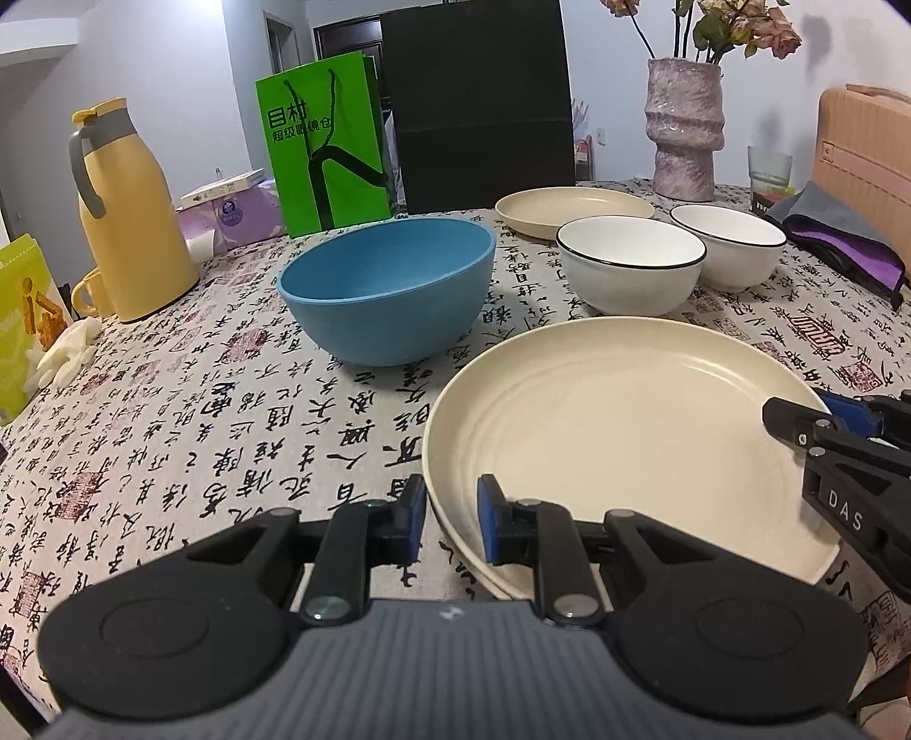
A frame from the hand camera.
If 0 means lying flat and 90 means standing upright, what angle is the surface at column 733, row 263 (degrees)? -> 70°
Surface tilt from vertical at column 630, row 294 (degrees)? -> 20°
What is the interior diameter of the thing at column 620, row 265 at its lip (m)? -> 0.11 m
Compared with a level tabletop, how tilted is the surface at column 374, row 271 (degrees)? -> 64°
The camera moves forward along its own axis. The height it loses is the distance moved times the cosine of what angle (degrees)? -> 54°
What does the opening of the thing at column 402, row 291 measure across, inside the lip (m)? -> 0.15 m
